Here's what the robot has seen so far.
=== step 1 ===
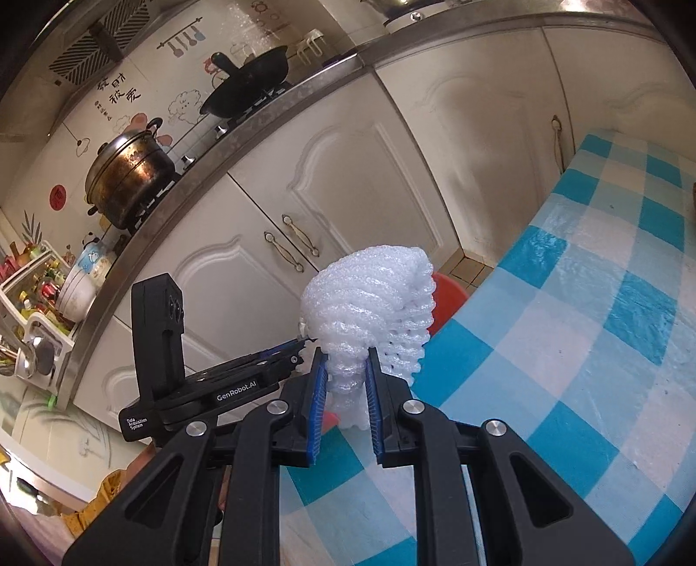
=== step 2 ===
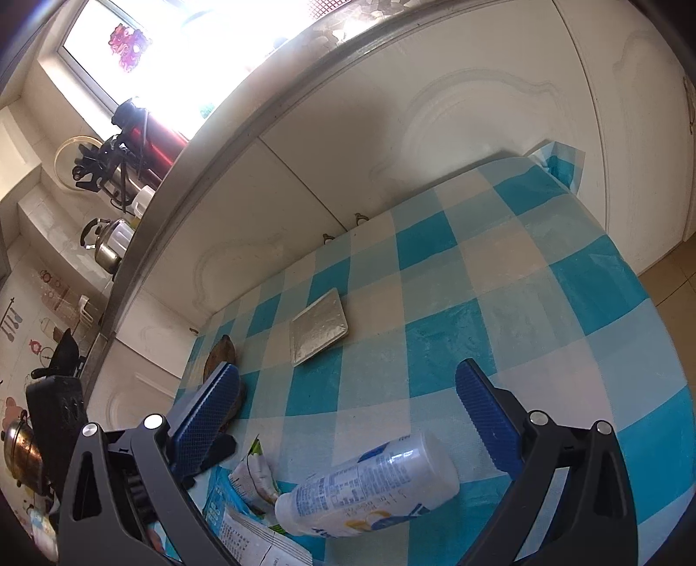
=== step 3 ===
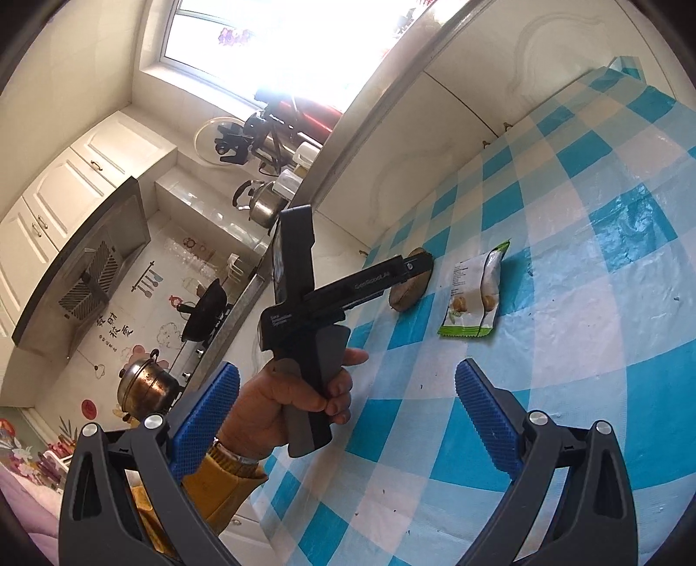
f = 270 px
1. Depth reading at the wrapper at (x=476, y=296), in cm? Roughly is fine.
18 cm
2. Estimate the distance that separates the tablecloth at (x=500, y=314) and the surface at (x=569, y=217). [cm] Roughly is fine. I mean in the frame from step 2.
10 cm
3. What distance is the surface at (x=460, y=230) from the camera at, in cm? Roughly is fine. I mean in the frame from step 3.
29 cm
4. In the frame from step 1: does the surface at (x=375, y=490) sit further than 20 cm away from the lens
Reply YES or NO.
NO
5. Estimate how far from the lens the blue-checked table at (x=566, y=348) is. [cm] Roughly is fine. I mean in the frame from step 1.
12 cm
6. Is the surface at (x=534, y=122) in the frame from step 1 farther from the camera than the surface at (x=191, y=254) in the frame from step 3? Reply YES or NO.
NO
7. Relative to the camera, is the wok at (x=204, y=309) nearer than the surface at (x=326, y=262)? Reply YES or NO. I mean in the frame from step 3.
NO
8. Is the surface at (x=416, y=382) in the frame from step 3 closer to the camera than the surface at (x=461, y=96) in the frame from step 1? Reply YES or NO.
YES
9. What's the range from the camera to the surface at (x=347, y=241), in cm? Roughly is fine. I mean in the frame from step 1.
65 cm
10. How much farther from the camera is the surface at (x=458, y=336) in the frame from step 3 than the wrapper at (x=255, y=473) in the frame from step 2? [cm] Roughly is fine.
4 cm
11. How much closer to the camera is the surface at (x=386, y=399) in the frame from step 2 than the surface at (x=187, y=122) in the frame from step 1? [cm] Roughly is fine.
55 cm
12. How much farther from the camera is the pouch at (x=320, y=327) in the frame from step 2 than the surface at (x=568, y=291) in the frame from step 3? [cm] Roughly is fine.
11 cm
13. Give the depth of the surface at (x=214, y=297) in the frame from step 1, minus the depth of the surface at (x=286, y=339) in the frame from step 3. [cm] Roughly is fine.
35 cm
